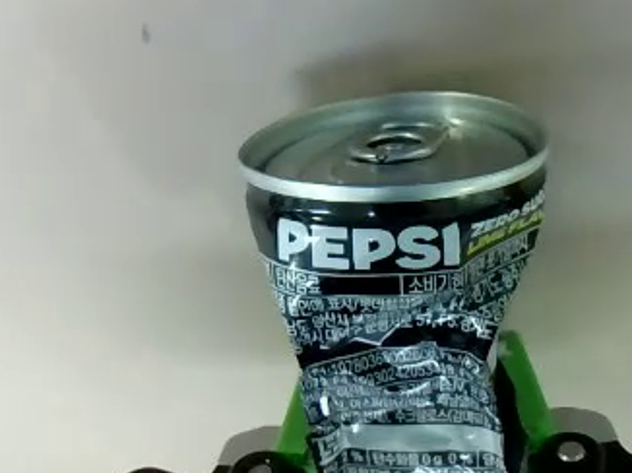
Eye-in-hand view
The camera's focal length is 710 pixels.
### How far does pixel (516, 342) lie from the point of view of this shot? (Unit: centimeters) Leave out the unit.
14.0

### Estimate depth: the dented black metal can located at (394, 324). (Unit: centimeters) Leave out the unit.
11.7

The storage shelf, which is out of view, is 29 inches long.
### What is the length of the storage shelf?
The storage shelf is 29 inches long.

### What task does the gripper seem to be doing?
Gripping a crumpled drink can

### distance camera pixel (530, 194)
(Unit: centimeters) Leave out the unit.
11.2

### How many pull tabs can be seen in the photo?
There is one pull tab.

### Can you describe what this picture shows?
A crushed black Pepsi can with a silver top sits between green gripper fingers against a plain pale background.

